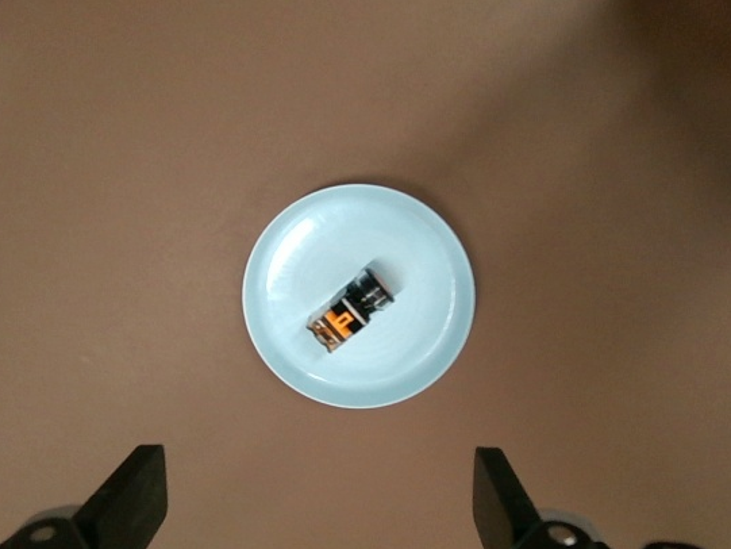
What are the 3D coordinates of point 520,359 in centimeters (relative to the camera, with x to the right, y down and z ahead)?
(13.2, 7.2, 44.9)

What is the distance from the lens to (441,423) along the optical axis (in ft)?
1.515

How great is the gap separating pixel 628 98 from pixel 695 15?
7.1 cm

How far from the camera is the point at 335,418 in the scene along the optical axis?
46.1 cm

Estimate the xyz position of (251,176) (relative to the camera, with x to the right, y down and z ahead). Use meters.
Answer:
(-0.091, -0.078, 0.418)

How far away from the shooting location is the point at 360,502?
0.479 m

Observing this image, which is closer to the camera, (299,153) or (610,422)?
(299,153)

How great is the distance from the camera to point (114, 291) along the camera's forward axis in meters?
0.438

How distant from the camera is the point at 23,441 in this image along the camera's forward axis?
1.537 feet

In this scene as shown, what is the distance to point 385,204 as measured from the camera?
413mm

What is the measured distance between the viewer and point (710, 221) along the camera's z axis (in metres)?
0.423

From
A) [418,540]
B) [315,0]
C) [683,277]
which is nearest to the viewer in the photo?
[315,0]

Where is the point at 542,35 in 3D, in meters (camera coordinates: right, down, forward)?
(0.133, -0.179, 0.395)

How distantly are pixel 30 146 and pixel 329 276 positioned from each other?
263 mm

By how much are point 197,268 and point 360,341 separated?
14.9 cm

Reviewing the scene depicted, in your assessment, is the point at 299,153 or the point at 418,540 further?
the point at 418,540

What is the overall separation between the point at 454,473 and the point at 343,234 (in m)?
0.239

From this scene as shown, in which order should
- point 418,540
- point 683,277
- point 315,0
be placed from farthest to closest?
point 418,540, point 683,277, point 315,0

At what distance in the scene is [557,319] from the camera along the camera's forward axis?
441 mm

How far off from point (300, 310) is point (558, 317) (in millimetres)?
216

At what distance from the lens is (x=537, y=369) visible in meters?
0.450

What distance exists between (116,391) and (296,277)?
0.195 meters

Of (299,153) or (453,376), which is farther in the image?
(453,376)
